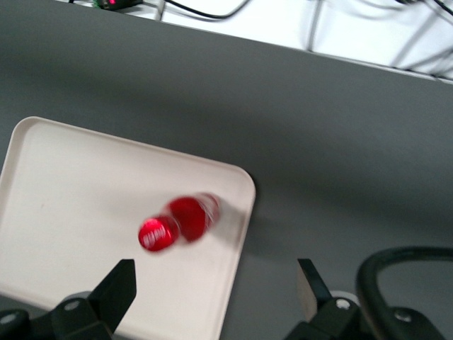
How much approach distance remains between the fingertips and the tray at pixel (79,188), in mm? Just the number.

255

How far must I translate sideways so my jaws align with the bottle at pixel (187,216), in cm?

3.0 to the left

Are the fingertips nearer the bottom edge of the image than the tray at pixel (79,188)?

yes

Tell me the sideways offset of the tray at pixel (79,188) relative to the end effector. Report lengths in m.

0.219 to the left

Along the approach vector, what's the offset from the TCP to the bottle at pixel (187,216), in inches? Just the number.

4.0

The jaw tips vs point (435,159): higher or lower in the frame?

lower

